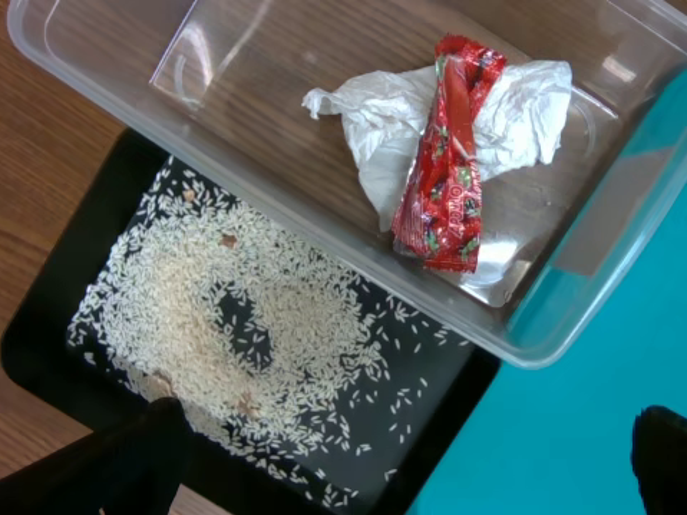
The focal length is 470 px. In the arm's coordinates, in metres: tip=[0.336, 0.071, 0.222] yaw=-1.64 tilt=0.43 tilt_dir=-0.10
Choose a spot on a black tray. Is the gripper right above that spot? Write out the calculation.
Black tray: at (43, 367)
Where the gripper would land: (407, 301)
Offset right in the image ≈ -0.240 m
Offset up in the image ≈ -0.047 m
Image right, in the arm's axes = (cos(yaw), sin(yaw)) = (cos(-1.64), sin(-1.64)) = (-0.069, -0.998)
Image up, in the arm's axes = (-sin(yaw), cos(yaw)) = (0.998, -0.069)
Move = offset right × image right + offset up × image up = -0.240 × (-0.069, -0.998) + (-0.047) × (0.998, -0.069) = (-0.030, 0.243) m
Goal = tip + move = (0.336, 0.071) + (-0.030, 0.243) = (0.306, 0.314) m
Distance to move = √((-0.030)² + 0.243²) = 0.245 m
Lined up (within 0.02 m)? 0.245 ≥ 0.02, so no
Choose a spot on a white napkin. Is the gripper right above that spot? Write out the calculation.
White napkin: at (380, 102)
Where the gripper would land: (407, 301)
Offset right in the image ≈ -0.016 m
Offset up in the image ≈ 0.117 m
Image right, in the arm's axes = (cos(yaw), sin(yaw)) = (cos(-1.64), sin(-1.64)) = (-0.069, -0.998)
Image up, in the arm's axes = (-sin(yaw), cos(yaw)) = (0.998, -0.069)
Move = offset right × image right + offset up × image up = -0.016 × (-0.069, -0.998) + 0.117 × (0.998, -0.069) = (0.118, 0.008) m
Goal = tip + move = (0.336, 0.071) + (0.118, 0.008) = (0.454, 0.079) m
Distance to move = √(0.118² + 0.008²) = 0.118 m
Lined up (within 0.02 m)? 0.118 ≥ 0.02, so no
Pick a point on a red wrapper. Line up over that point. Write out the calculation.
Red wrapper: at (438, 214)
Where the gripper would land: (407, 301)
Offset right in the image ≈ 0.017 m
Offset up in the image ≈ 0.055 m
Image right, in the arm's axes = (cos(yaw), sin(yaw)) = (cos(-1.64), sin(-1.64)) = (-0.069, -0.998)
Image up, in the arm's axes = (-sin(yaw), cos(yaw)) = (0.998, -0.069)
Move = offset right × image right + offset up × image up = 0.017 × (-0.069, -0.998) + 0.055 × (0.998, -0.069) = (0.054, -0.021) m
Goal = tip + move = (0.336, 0.071) + (0.054, -0.021) = (0.390, 0.050) m
Distance to move = √(0.054² + (-0.021)²) = 0.058 m
Lined up before moving (within 0.02 m)? 0.058 ≥ 0.02, so no
